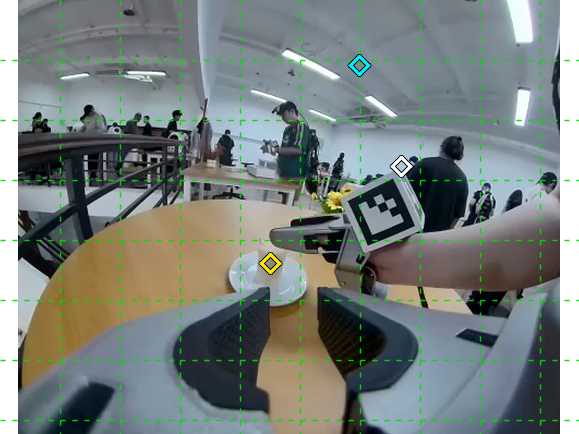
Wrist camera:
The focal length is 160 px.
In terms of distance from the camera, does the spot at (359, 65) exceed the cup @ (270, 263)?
yes
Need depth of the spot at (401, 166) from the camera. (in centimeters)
410 cm
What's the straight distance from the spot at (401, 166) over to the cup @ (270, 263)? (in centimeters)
529 cm
